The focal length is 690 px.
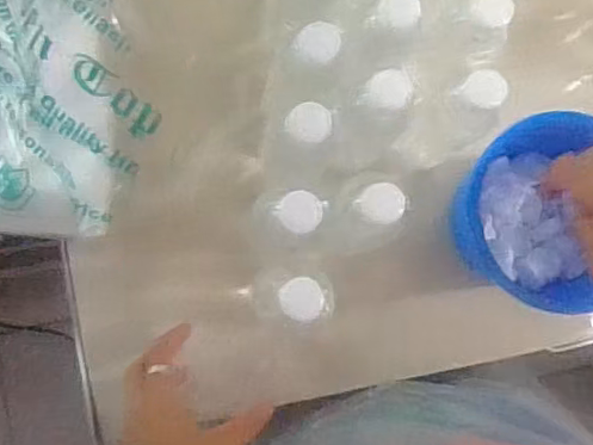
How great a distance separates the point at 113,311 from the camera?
578 millimetres

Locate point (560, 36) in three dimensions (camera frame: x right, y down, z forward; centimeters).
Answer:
(27.8, -19.8, 73.9)

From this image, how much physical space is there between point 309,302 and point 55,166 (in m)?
0.26

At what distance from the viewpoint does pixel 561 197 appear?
48.5 centimetres

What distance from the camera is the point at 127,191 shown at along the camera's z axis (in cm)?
57.0

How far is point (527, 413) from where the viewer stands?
551 millimetres

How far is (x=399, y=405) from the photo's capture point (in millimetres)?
561

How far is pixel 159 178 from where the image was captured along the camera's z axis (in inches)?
22.21

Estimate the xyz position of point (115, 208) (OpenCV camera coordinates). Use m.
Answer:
(-0.154, -0.012, 0.573)

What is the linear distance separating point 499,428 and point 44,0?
1.487 ft

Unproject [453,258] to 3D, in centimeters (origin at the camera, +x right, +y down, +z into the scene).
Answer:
(14.0, 3.2, 62.9)

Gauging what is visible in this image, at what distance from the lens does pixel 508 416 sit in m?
0.54

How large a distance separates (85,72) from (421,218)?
31.4 cm

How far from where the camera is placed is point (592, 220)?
468 millimetres

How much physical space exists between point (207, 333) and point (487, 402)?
23.1cm

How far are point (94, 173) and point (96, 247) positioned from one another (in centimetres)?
6.4

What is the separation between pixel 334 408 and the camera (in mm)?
594

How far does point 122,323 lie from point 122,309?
12 millimetres
